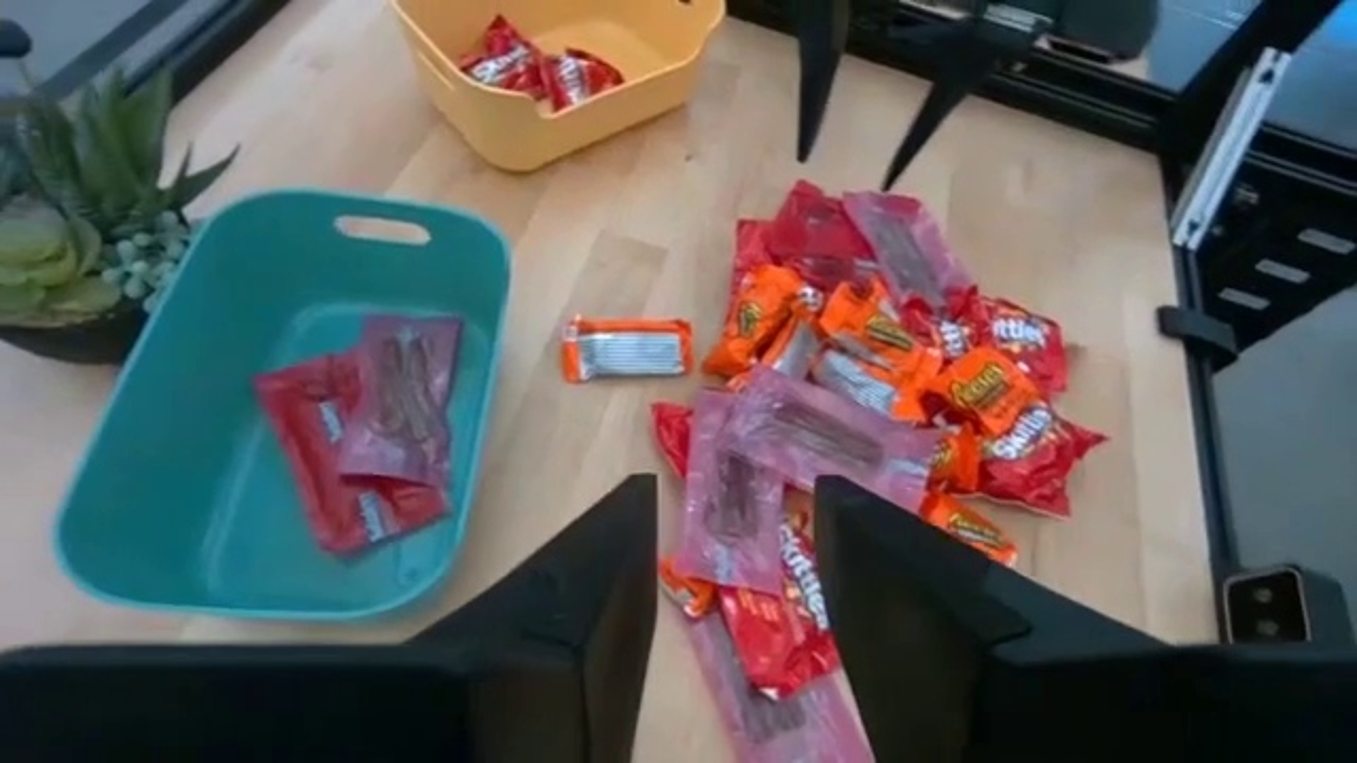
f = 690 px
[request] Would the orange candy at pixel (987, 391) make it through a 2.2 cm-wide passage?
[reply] no
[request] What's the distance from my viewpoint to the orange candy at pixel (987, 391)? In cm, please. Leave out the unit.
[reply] 41.3
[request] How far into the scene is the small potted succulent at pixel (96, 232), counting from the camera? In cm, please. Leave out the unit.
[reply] 31.5
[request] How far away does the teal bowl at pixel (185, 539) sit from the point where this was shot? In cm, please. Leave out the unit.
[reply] 31.3
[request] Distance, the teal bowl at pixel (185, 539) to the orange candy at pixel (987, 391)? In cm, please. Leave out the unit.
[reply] 43.0
